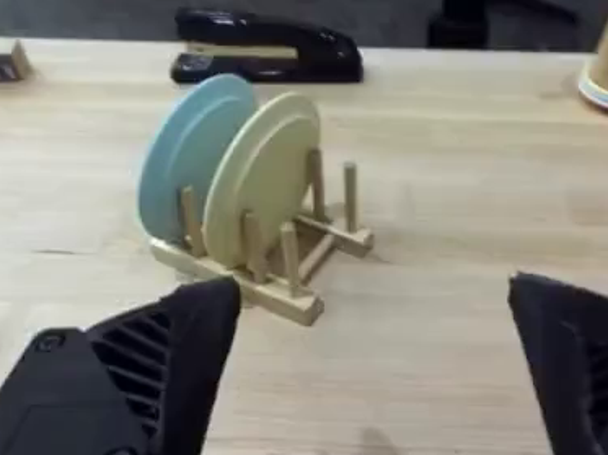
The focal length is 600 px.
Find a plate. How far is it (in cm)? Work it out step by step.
Location: (206, 121)
Endpoints: (151, 235), (227, 76)
Size in the image = √((227 - 151)² + (235 - 76)²) = 176 px
Real size ≈ 10.6 cm
Depth = focal length · real size / size in the image = 600 · 10.6 / 176 = 36.1 cm
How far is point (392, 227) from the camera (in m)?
0.433
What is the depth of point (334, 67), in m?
0.570
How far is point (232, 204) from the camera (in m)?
0.325
